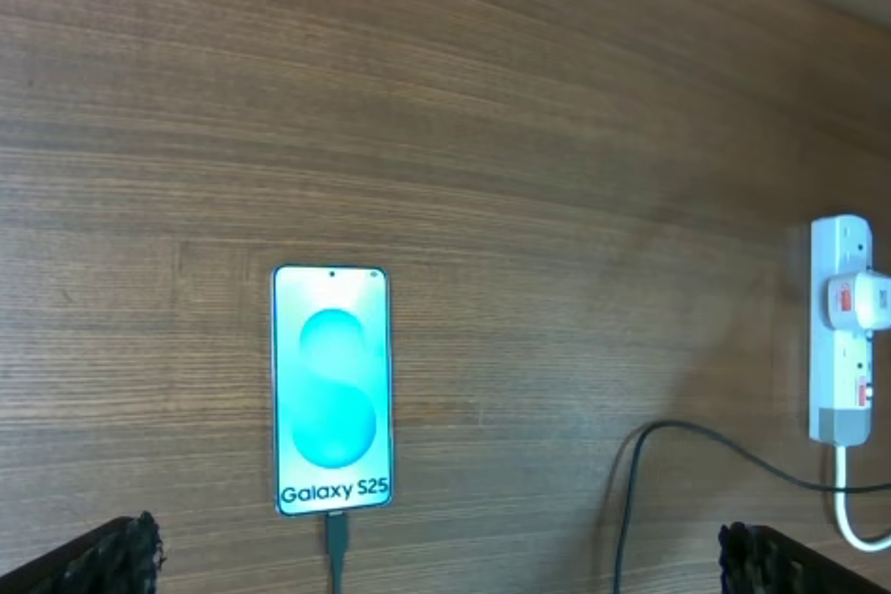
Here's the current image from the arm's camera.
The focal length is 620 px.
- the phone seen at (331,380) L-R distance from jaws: 70 millimeters to the left
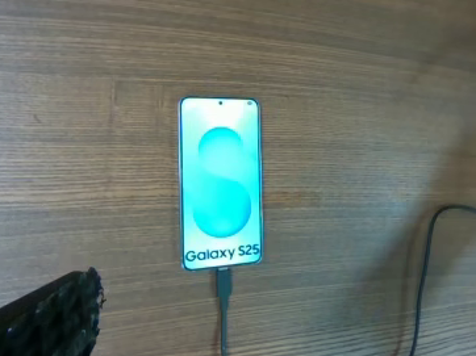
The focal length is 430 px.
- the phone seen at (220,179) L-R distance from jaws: 70 millimeters to the left
